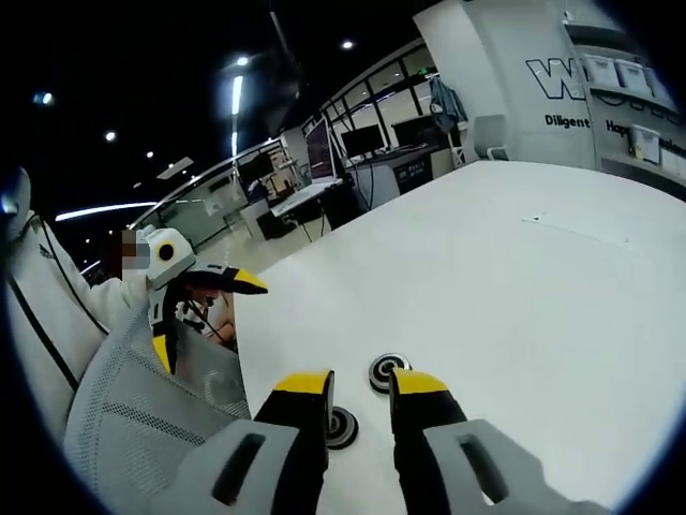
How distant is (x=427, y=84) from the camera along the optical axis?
2489mm

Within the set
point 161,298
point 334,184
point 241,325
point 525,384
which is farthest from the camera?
point 334,184

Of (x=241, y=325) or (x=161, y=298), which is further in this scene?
(x=241, y=325)

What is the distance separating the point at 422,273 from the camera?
35.0cm

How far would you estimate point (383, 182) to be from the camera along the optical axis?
84.80 inches

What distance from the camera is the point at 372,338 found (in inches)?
10.67

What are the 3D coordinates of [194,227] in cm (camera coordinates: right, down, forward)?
(-372.3, -83.6, 432.5)

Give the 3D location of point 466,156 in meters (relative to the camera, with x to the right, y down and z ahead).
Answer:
(1.244, -1.184, 2.078)

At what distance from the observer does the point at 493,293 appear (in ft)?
0.835

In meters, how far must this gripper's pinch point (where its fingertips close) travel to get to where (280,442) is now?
0.079

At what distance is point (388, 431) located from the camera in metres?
0.162

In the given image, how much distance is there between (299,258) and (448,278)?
15.27 inches

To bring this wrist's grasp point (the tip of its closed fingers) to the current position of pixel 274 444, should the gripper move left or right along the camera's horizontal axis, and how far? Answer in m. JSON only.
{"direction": "left", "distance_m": 0.028}

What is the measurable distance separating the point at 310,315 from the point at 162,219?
584.0 centimetres

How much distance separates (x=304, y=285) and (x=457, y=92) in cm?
252.7

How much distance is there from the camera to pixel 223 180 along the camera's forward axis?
4496mm

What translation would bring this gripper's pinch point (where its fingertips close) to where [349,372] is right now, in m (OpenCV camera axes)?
(-0.008, 0.062, 0.111)

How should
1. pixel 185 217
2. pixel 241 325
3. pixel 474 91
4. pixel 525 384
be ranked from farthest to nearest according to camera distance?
pixel 185 217 → pixel 474 91 → pixel 241 325 → pixel 525 384

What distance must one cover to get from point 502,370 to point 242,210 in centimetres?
418.4

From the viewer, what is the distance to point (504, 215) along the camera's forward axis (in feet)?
1.337

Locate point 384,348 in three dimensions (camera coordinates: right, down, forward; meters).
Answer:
(0.036, 0.099, 0.251)

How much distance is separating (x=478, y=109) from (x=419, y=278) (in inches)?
92.32

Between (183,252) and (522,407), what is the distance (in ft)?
1.359

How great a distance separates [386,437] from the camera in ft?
0.517

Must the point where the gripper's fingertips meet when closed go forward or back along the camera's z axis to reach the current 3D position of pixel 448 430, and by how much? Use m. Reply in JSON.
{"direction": "back", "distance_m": 0.077}

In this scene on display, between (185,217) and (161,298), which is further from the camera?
(185,217)

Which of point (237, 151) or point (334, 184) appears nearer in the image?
point (334, 184)
